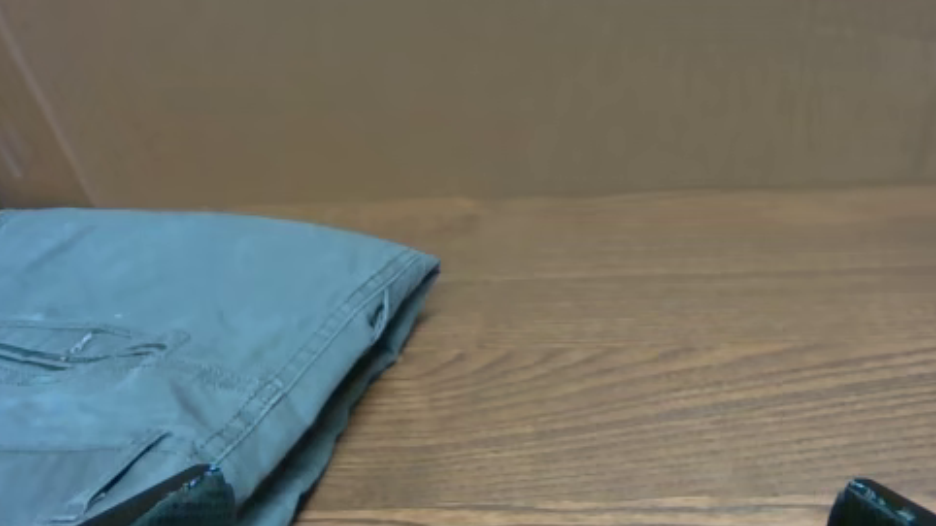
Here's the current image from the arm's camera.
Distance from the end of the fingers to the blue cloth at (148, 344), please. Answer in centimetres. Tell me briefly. The distance separating the blue cloth at (148, 344) from the fingertips is 28.1 cm.
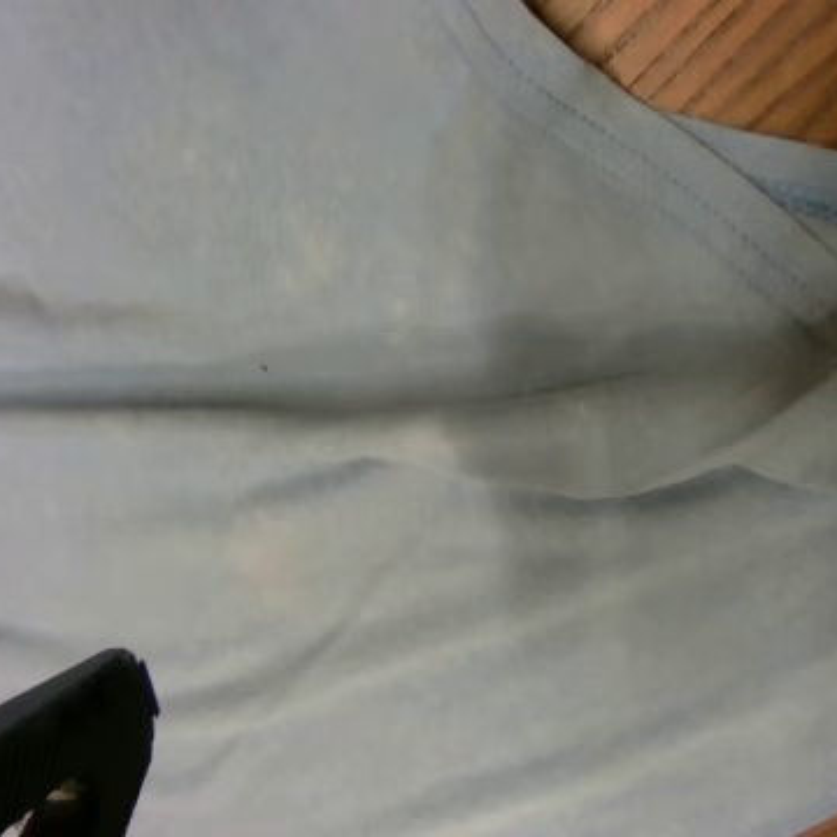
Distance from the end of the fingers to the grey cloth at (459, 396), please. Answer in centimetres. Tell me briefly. The distance separating the grey cloth at (459, 396) from the fingertips is 10.8 cm.
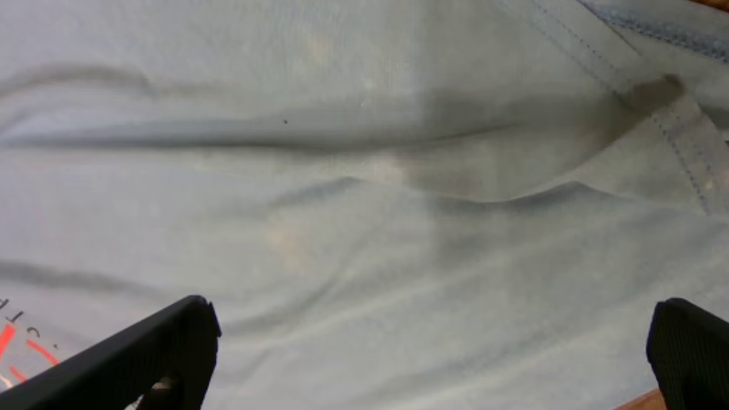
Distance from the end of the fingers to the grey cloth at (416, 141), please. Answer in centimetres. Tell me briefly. The distance separating the grey cloth at (416, 141) from the fingertips is 10.7 cm.
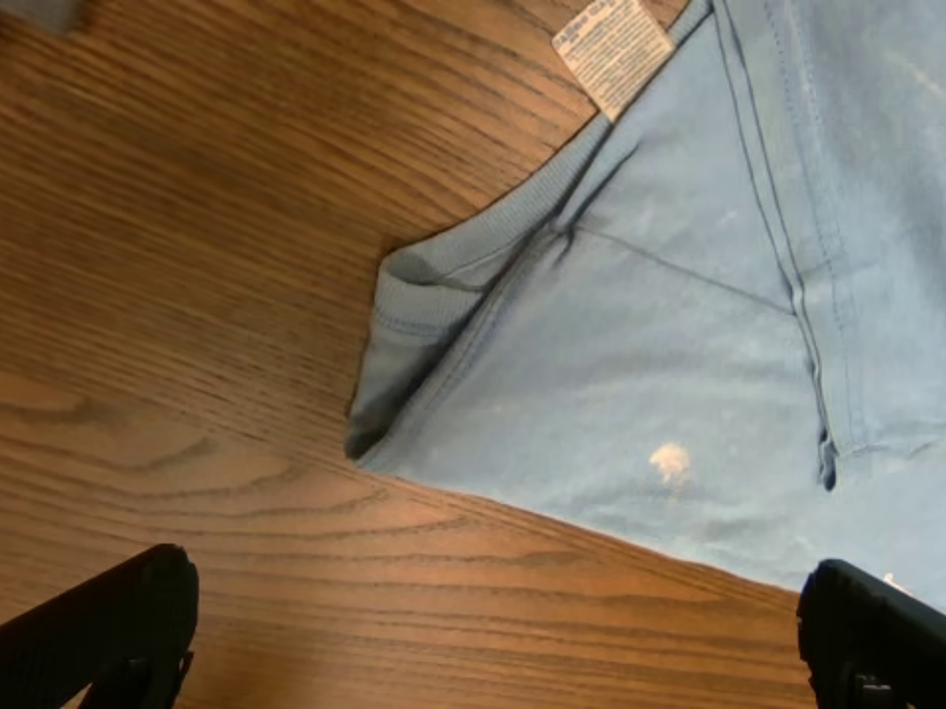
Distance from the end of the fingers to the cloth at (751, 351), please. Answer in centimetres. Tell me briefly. The distance separating the cloth at (751, 351) from the fingertips is 15.5 cm.
